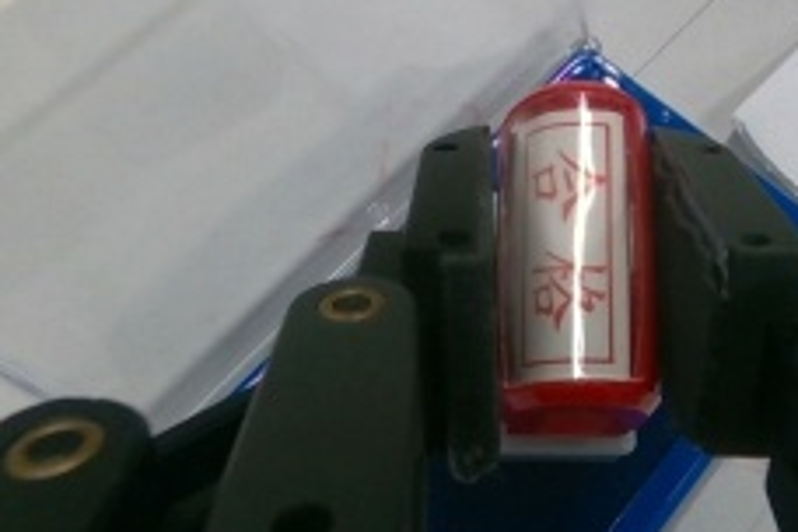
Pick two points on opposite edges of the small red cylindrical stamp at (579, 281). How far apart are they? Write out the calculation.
Actual span ~ 5.0 cm
Edge pixels: (579, 82), (579, 435)
Span in pixels = 435 - 82 = 353 px
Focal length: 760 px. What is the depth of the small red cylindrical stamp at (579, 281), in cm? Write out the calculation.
Distance from the camera = focal length * actual span / span in pixels = 760 * 5.0 / 353 = 10.8 cm
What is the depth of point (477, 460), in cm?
9.2
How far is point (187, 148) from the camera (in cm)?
18.7
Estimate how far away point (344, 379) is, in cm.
6.8
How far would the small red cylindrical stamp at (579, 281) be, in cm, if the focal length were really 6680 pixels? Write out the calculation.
Distance from the camera = focal length * actual span / span in pixels = 6680 * 5.0 / 353 = 94.6 cm
